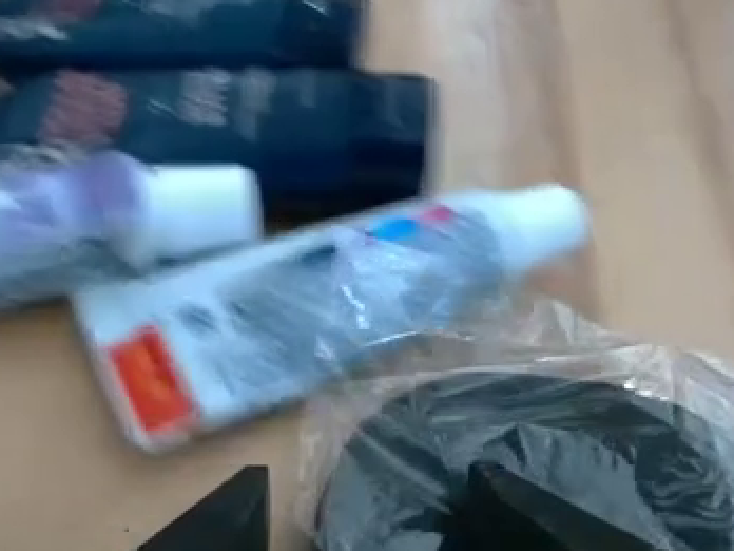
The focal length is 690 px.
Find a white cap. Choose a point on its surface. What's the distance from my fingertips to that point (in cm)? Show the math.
Where the fingertips would meet: at (366, 492), depth ≈ 10.9 cm
White cap: at (201, 199), depth ≈ 11.7 cm
Forward = object depth − fingertip depth = 11.7 − 10.9 = 0.8 cm
Right of the fingertips ≈ -2.7 cm
Down from the fingertips ≈ -4.9 cm
Straight-line distance = √(forward² + right² + down²) = √(0.8² + (-2.7)² + (-4.9)²) = 5.7 cm
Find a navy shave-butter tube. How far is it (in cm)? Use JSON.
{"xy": [327, 129], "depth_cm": 13.1}
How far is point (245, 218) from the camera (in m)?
0.121
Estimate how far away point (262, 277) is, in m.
0.119
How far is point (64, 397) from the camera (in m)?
0.112
